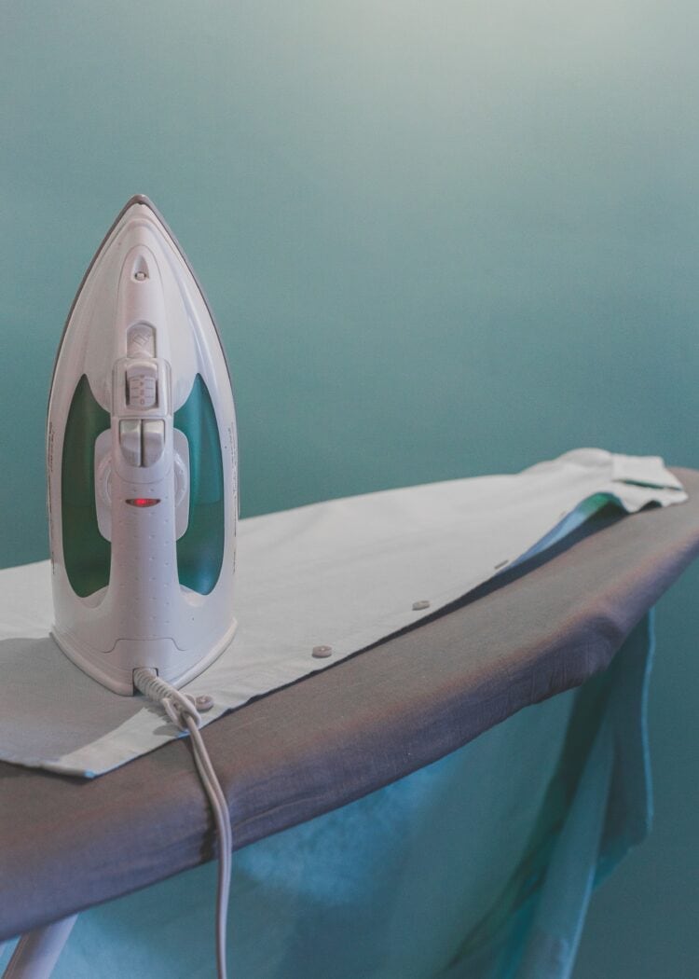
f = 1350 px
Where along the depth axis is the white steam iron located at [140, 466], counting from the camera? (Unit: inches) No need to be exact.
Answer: 30
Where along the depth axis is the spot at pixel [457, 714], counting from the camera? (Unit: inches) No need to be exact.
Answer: 30
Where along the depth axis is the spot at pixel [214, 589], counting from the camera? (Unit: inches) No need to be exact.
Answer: 32
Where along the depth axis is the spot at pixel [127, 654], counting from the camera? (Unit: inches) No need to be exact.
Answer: 30
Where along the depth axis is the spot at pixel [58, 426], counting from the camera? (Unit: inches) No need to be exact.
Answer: 31
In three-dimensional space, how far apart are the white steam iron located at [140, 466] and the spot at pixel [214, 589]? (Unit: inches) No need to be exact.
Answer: 4
